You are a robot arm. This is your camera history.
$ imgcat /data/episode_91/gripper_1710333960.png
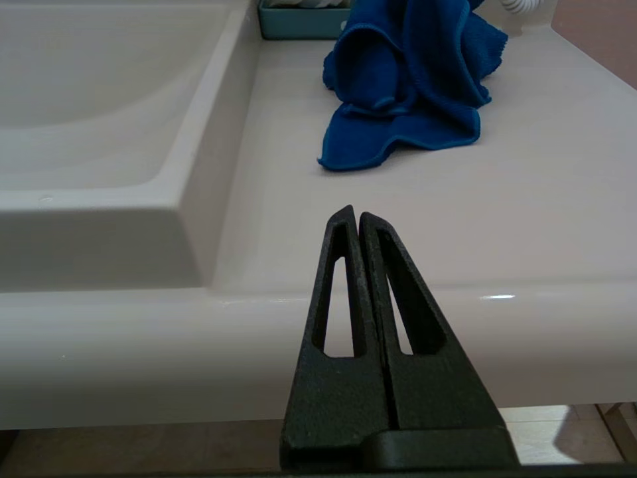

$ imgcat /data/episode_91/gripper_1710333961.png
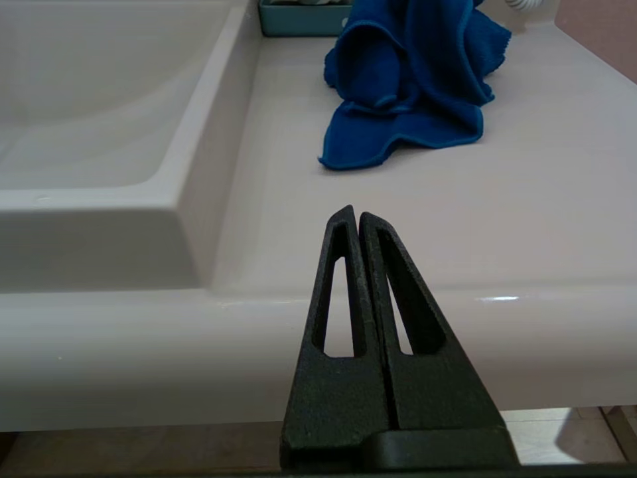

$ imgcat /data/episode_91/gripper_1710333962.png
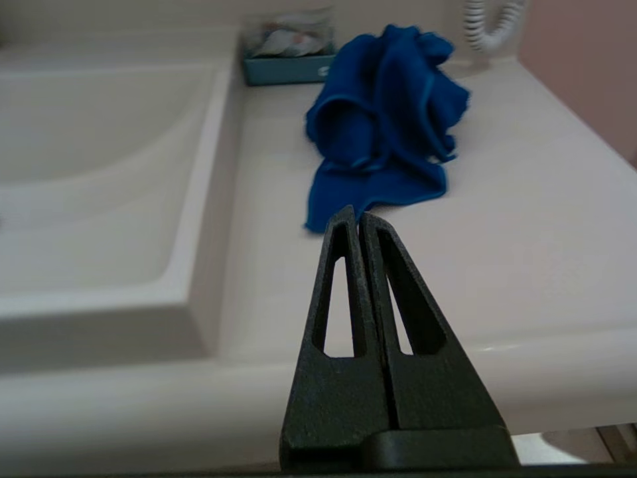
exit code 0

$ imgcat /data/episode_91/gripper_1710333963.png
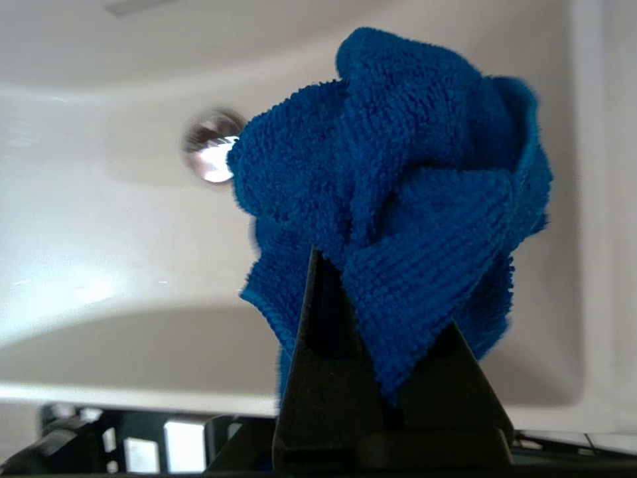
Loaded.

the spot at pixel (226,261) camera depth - 425mm
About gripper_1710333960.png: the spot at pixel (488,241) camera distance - 246mm
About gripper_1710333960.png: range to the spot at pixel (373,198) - 274mm
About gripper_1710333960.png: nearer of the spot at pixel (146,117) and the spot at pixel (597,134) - the spot at pixel (597,134)
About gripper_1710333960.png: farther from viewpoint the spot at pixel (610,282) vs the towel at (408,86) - the towel at (408,86)
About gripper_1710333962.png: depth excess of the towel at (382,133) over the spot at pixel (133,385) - 107mm
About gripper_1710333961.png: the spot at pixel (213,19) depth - 408mm
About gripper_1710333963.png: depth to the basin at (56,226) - 465mm
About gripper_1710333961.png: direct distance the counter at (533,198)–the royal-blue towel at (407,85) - 127mm
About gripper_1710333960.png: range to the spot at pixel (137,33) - 426mm
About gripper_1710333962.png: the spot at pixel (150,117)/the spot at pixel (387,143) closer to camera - the spot at pixel (387,143)
